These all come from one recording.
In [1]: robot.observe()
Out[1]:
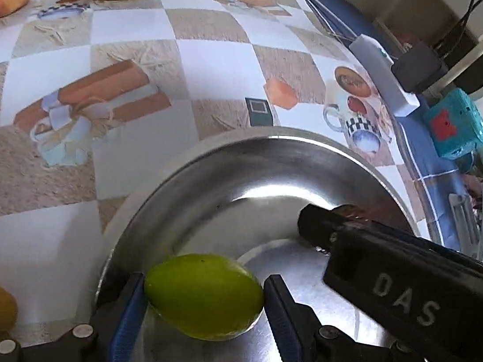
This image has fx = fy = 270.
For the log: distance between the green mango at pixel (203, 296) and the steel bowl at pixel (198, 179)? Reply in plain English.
About 2.4 in.
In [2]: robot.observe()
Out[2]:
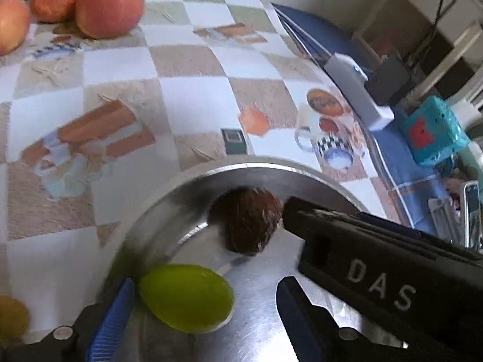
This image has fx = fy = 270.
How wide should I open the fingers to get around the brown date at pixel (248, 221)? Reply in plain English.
Around 1.8 in, I'd say.
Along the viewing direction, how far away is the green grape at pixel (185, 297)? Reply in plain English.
It's roughly 5.3 in from the lens.
